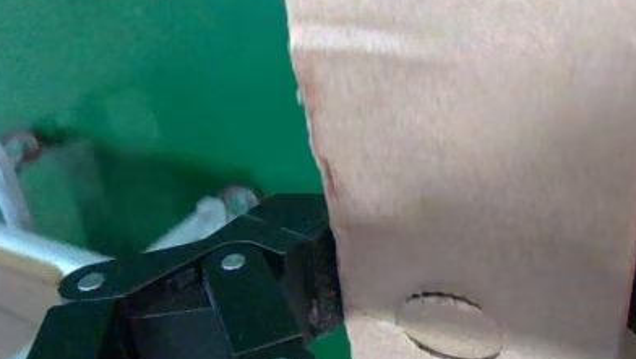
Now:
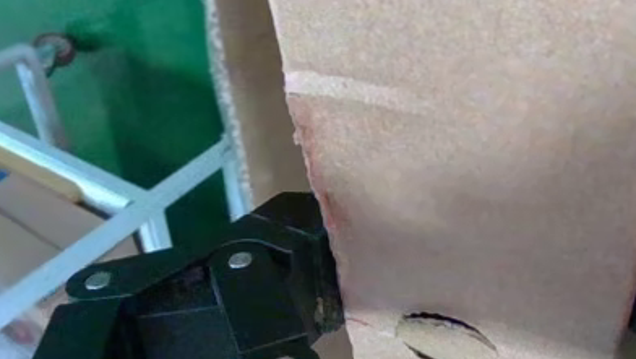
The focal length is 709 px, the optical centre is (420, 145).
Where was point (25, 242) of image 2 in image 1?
[7, 326]
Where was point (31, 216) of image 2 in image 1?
[10, 302]
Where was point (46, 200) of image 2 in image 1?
[26, 286]
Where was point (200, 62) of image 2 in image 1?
[169, 147]
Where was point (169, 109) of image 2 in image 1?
[137, 189]
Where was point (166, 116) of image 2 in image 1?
[134, 196]
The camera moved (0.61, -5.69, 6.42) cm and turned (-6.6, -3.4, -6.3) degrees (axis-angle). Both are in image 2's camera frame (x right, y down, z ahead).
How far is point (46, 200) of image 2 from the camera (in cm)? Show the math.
Same point in image 1: (26, 286)
Lens distortion: small
Without the rotation = (26, 286) rotated by (6.6, 3.4, 6.3) degrees = (76, 160)
Disparity in y = 160 - 200 = -40 px
Pixels from centre = 160 - 145 = 15 px
Depth = (focal length × move down - pixels from centre × move ahead) / disparity = (709 × (-5.69) - 15 × 6.42) / (-40) = (-4034.21 - 96.3) / (-40) = -4130.51 / (-40) = 103.3 cm
